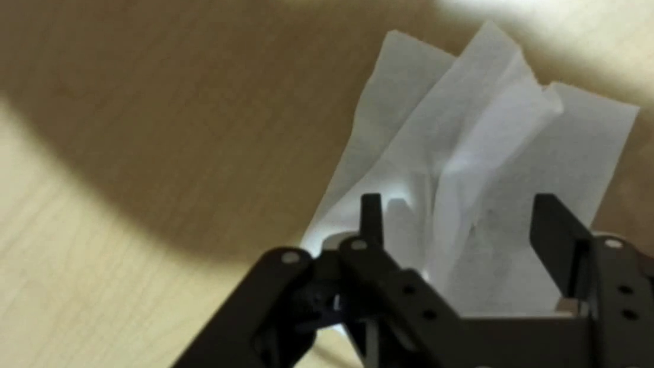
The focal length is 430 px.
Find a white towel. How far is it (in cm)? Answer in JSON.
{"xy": [468, 142], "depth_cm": 19.8}
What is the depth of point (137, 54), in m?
0.23
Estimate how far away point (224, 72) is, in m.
0.22
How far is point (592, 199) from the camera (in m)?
0.19
